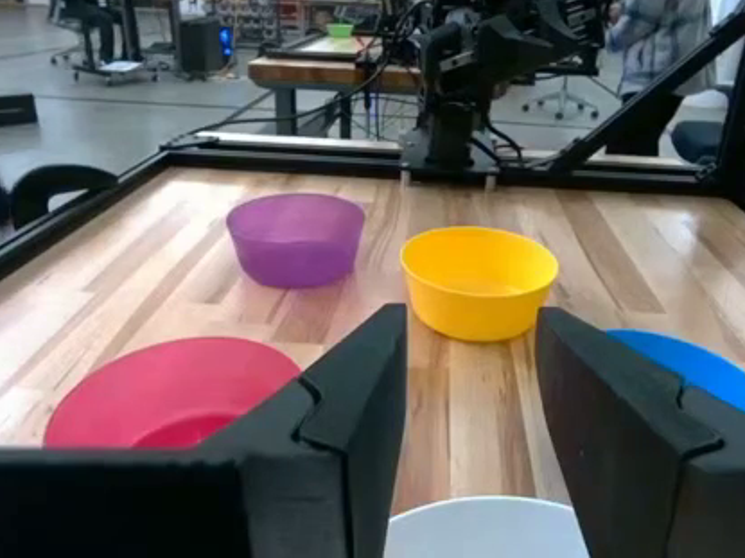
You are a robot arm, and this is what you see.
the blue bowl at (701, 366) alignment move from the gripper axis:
15.4 cm to the right / 13.3 cm down
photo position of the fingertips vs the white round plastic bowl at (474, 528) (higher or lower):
higher
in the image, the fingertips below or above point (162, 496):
above
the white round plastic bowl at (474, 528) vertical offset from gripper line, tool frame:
12.0 cm down
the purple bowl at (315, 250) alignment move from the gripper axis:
10.0 cm to the left / 11.3 cm down
